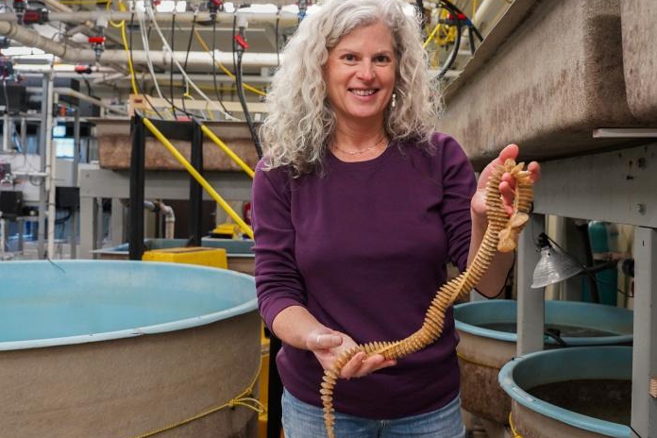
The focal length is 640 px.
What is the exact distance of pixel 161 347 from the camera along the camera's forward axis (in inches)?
53.7

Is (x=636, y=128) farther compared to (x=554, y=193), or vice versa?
(x=554, y=193)

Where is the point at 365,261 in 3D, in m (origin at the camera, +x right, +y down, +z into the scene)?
(0.05, 0.06, 0.91)

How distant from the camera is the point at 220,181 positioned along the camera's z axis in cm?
313

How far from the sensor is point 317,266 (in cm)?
93

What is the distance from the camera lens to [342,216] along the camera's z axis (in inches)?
36.6

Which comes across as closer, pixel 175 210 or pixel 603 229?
pixel 603 229

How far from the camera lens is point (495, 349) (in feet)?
6.92

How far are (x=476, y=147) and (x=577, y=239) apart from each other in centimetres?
156

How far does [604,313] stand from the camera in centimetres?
246

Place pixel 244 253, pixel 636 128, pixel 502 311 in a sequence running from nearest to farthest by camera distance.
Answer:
pixel 636 128, pixel 502 311, pixel 244 253

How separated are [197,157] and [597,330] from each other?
181 cm

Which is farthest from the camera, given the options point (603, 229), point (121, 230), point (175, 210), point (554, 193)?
point (175, 210)

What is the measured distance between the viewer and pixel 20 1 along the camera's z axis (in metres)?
3.82

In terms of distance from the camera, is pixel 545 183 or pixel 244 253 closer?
pixel 545 183

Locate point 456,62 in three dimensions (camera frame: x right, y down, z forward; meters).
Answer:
(0.88, -1.07, 4.38)

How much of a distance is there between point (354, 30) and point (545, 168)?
3.00 ft

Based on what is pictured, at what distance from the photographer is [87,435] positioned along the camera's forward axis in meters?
1.28

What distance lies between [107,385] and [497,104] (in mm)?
968

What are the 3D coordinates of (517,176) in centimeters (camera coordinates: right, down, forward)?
(21, -5, 71)

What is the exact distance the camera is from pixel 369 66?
0.92 metres

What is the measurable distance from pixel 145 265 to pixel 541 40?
1611 millimetres

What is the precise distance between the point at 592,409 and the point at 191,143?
6.52 feet
